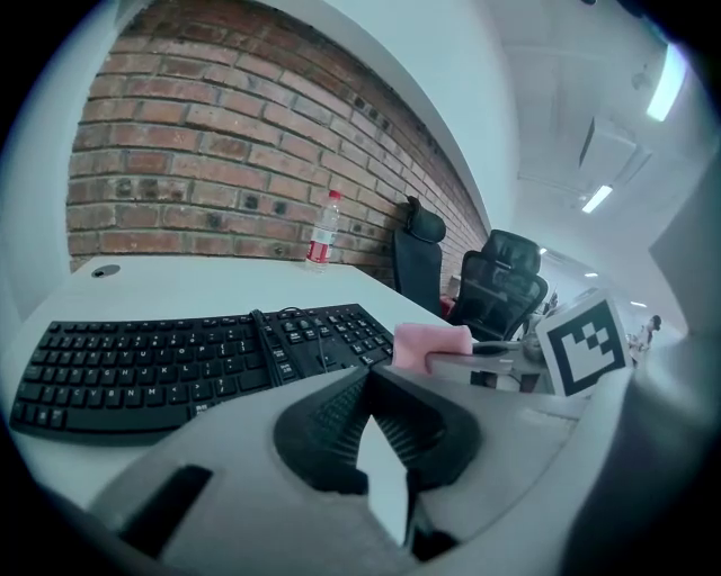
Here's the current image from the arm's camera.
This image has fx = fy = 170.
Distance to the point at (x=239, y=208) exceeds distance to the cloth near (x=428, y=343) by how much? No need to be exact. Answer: 0.16 meters.
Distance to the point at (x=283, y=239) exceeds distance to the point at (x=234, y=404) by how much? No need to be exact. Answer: 0.41 meters.
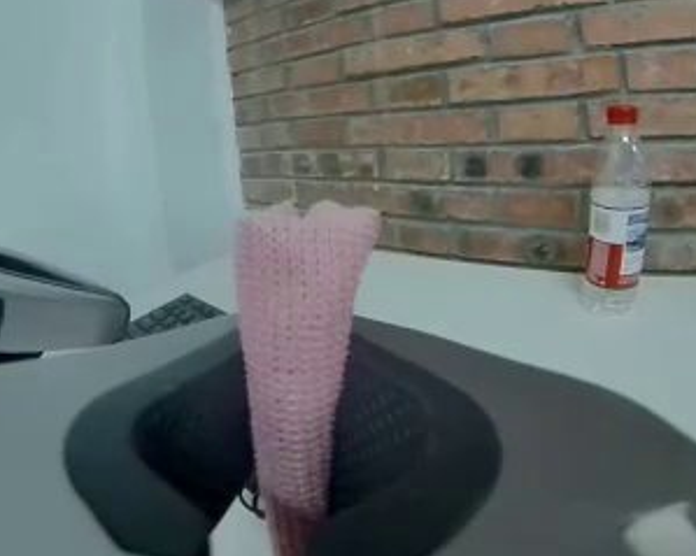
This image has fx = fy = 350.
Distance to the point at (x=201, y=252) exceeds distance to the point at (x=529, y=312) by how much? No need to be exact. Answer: 0.33 meters.
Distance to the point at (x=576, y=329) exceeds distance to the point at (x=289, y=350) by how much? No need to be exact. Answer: 0.29 meters.
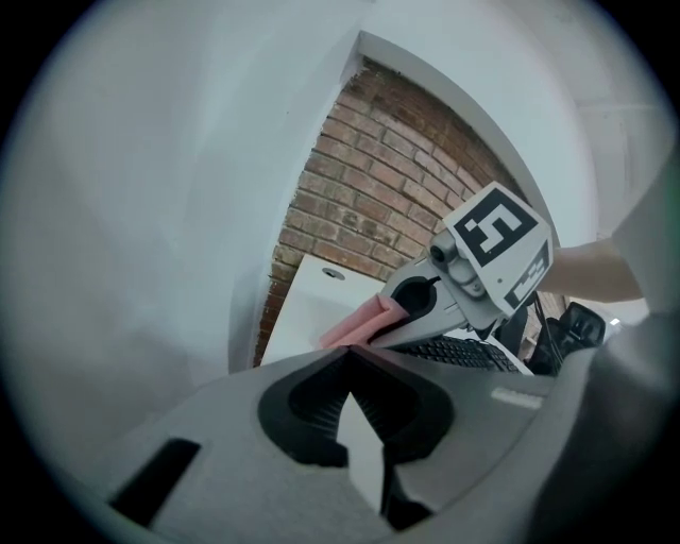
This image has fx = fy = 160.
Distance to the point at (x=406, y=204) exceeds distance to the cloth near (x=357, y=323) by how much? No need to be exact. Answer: 0.33 meters.
